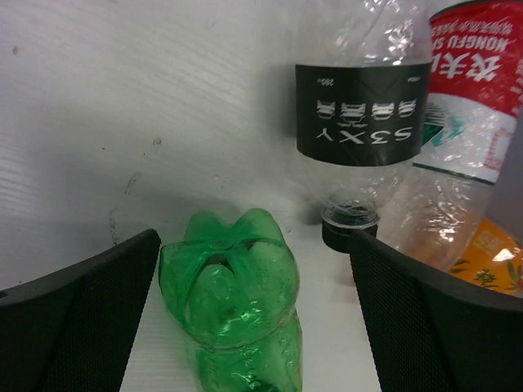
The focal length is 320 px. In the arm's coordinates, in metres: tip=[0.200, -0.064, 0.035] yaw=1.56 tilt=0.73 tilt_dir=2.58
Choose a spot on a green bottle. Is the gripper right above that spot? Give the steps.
Green bottle: pixel (230, 279)
Spot straight below the gripper: (249, 251)
Offset right in the picture ≈ -0.017 m
Offset up in the picture ≈ 0.000 m
Picture right, in the arm's axes = (cos(yaw), sin(yaw)) = (cos(1.56), sin(1.56)) = (0.011, 1.000)
Picture up, in the arm's axes = (-sin(yaw), cos(yaw)) = (-1.000, 0.011)
Move = offset right × picture right + offset up × picture up = -0.017 × (0.011, 1.000) + 0.000 × (-1.000, 0.011) = (0.000, -0.017) m
Target = tip + move = (0.200, -0.064) + (0.000, -0.017) = (0.200, -0.081) m
Length of the move = √(0.000² + (-0.017)²) = 0.017 m
Lined up (within 0.02 m)? 0.017 < 0.02, so yes
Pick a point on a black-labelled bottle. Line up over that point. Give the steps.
Black-labelled bottle: pixel (364, 52)
Spot straight below the gripper: (249, 251)
Offset right in the picture ≈ 0.041 m
Offset up in the picture ≈ 0.086 m
Picture right, in the arm's axes = (cos(yaw), sin(yaw)) = (cos(1.56), sin(1.56)) = (0.011, 1.000)
Picture up, in the arm's axes = (-sin(yaw), cos(yaw)) = (-1.000, 0.011)
Move = offset right × picture right + offset up × picture up = 0.041 × (0.011, 1.000) + 0.086 × (-1.000, 0.011) = (-0.086, 0.042) m
Target = tip + move = (0.200, -0.064) + (-0.086, 0.042) = (0.114, -0.022) m
Length of the move = √((-0.086)² + 0.042²) = 0.096 m
Lined up to begin with (within 0.02 m)? 0.096 ≥ 0.02, so no
